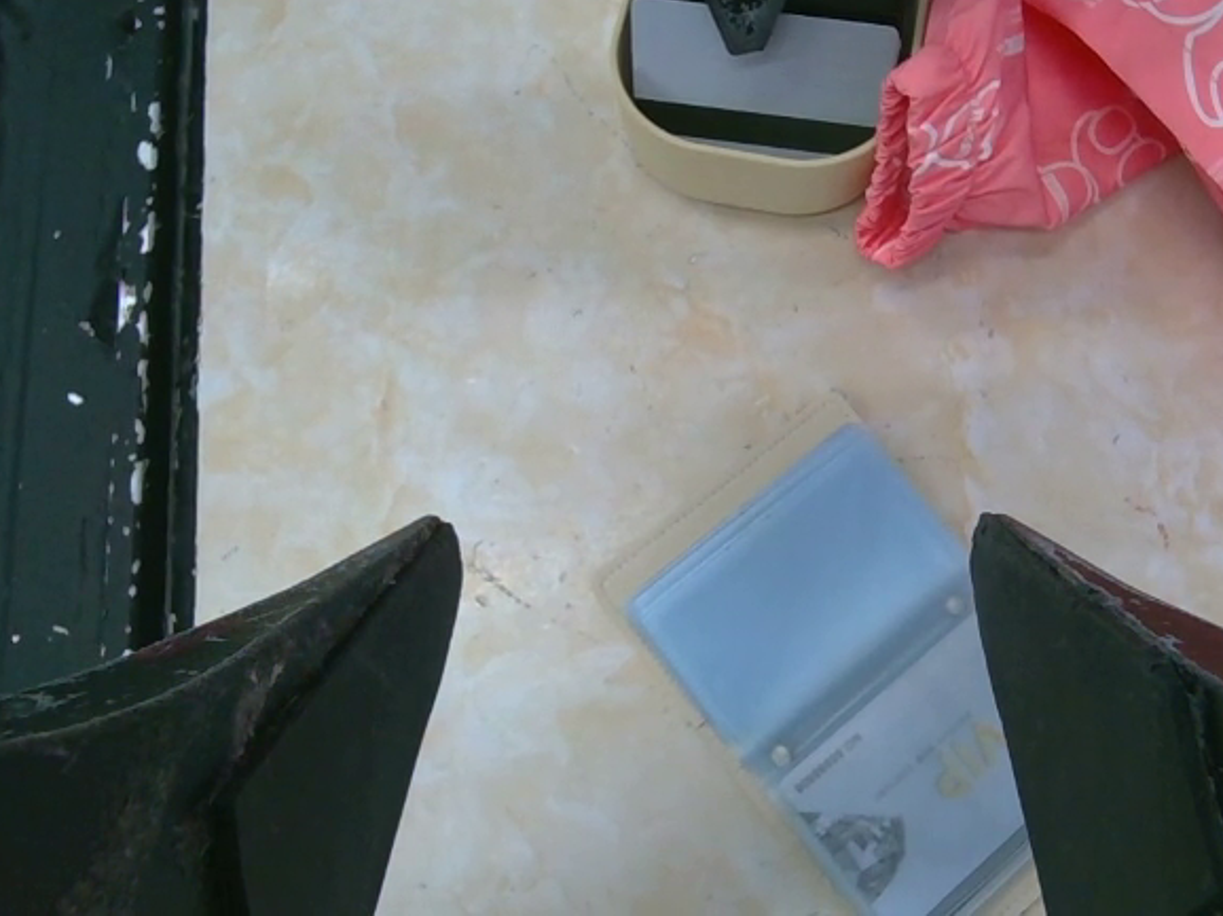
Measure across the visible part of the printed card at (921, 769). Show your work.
True size ~ 5.9 cm
Opposite edges: (865, 703), (1001, 862)
Size in the image = sqrt((1001 - 865)**2 + (862 - 703)**2) = 209 px
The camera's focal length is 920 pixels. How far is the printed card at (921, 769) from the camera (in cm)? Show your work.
Depth = focal length * true size / size in the image = 920 * 5.9 / 209 = 26.0 cm
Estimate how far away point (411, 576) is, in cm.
12.5
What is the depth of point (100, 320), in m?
0.321
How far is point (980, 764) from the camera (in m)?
0.272
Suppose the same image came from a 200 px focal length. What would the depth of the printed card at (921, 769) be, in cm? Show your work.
Depth = focal length * true size / size in the image = 200 * 5.9 / 209 = 5.6 cm
